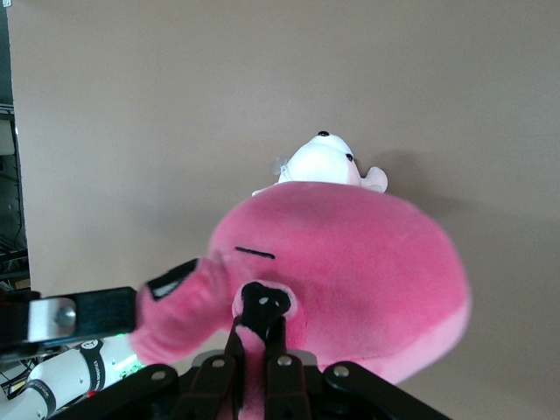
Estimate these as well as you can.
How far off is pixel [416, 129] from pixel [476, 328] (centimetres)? 29.7 cm
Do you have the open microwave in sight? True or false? false
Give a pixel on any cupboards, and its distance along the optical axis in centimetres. not in view
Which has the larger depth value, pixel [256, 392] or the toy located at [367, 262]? the toy located at [367, 262]
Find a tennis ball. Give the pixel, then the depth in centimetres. not in this picture
